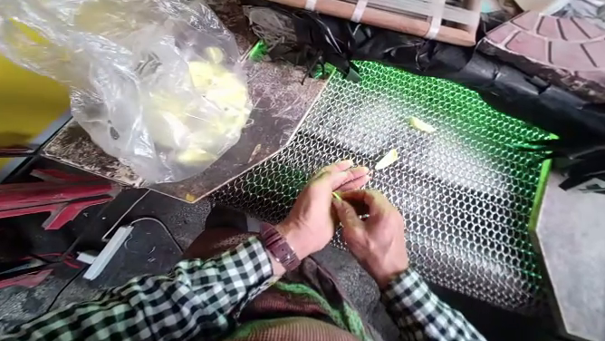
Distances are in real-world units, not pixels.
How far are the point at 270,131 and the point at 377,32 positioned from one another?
25.2cm

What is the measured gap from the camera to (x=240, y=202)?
485 millimetres

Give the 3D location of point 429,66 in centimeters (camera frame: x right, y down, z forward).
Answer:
(16.8, -17.8, 33.4)

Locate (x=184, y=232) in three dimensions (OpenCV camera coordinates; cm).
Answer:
(-46.7, 30.8, 129.4)

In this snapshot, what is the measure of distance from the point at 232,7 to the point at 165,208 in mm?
1125

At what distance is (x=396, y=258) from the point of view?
351mm

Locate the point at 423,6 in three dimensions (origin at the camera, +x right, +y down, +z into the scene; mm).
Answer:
(166, -294, 325)

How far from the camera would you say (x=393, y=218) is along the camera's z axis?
367 millimetres

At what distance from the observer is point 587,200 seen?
1.558 feet

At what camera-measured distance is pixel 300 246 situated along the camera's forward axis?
345 mm

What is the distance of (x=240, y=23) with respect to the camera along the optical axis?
442mm

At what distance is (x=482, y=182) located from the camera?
1.636 ft

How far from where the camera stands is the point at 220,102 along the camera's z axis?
413mm

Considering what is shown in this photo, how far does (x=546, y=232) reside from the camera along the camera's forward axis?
461 mm

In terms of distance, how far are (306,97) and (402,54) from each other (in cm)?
18.3

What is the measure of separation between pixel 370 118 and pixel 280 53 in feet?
0.706

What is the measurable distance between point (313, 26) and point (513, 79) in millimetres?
283
